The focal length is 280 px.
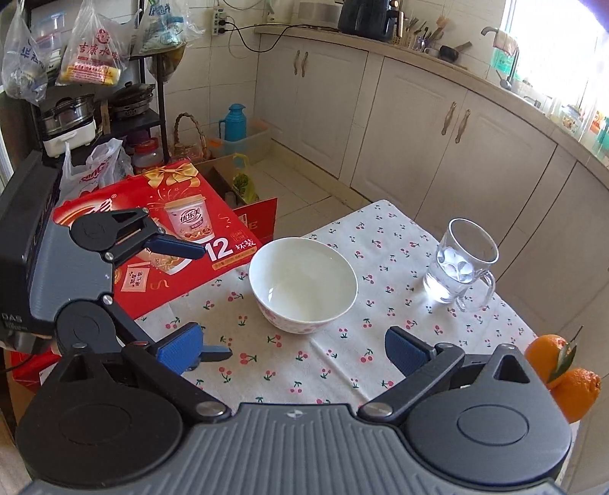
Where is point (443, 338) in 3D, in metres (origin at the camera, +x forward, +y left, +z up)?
(0.314, -0.187, -0.097)

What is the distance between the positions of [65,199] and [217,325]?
0.975m

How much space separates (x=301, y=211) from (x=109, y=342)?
4.140 feet

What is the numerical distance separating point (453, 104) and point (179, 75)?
4.312 feet

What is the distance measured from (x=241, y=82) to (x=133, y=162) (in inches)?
32.52

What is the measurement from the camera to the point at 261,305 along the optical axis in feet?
0.846

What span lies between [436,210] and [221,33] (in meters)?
1.388

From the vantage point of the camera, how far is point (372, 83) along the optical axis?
0.986 m

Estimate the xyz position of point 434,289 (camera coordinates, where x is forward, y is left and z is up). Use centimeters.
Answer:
(35.1, -18.9, -3.8)

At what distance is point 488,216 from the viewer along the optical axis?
2.862 feet

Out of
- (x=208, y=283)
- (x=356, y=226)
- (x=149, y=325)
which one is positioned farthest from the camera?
(x=356, y=226)

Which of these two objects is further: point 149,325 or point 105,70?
point 105,70

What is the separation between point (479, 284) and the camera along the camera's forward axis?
1.275ft

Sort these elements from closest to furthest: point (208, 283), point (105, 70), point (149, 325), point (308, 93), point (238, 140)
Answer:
point (149, 325) < point (208, 283) < point (105, 70) < point (308, 93) < point (238, 140)

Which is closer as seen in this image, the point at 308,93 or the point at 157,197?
the point at 157,197

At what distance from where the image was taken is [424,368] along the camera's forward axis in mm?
76

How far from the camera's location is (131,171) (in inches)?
31.69

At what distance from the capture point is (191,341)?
112mm

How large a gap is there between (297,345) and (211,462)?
251 millimetres

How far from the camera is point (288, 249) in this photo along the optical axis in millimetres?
316

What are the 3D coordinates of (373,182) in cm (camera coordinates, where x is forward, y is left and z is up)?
(124.5, -36.2, 36.5)

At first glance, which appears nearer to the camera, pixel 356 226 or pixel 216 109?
pixel 356 226

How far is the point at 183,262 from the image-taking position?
0.373 meters
